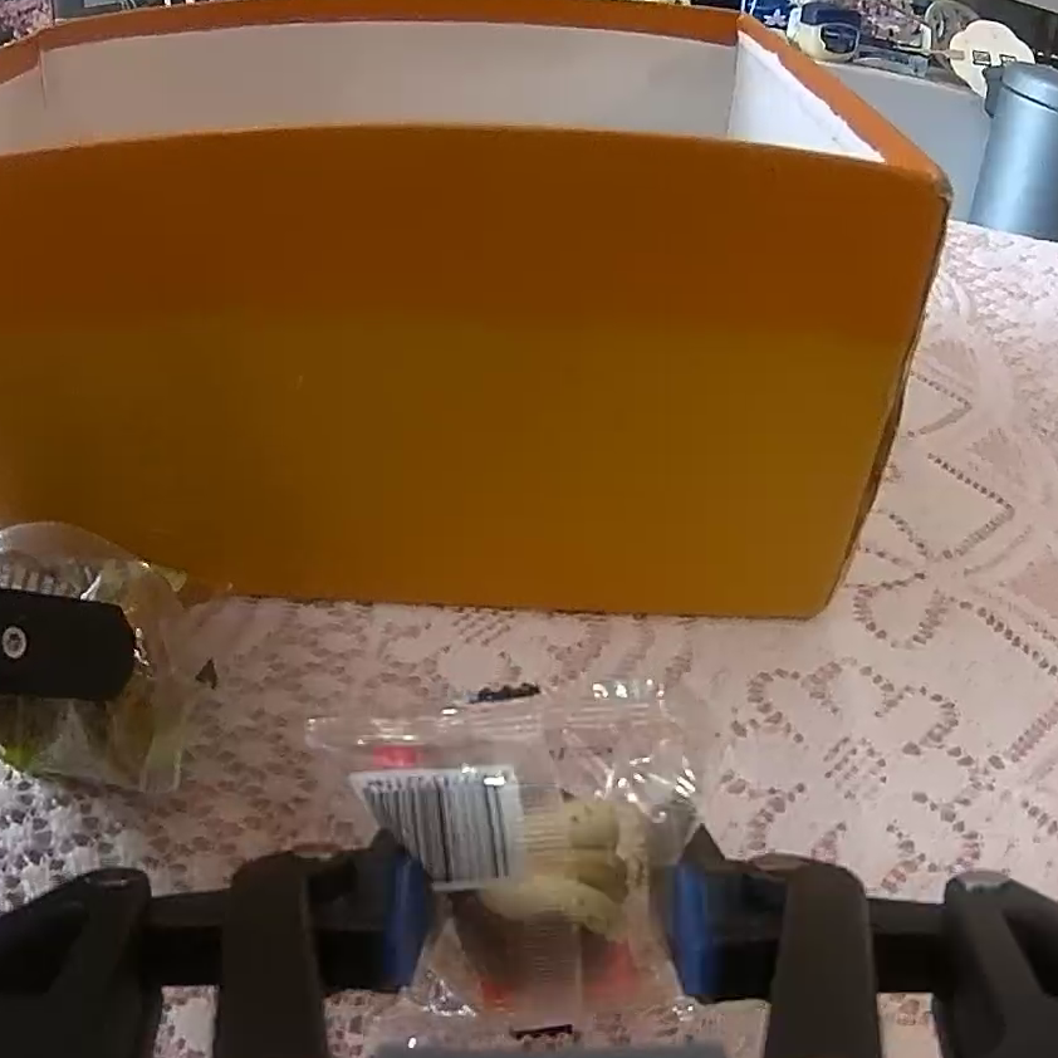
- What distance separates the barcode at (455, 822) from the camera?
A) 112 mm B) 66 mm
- A
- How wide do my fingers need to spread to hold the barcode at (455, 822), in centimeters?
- 1.7 cm
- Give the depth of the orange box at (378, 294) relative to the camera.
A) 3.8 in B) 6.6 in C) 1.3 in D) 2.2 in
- B
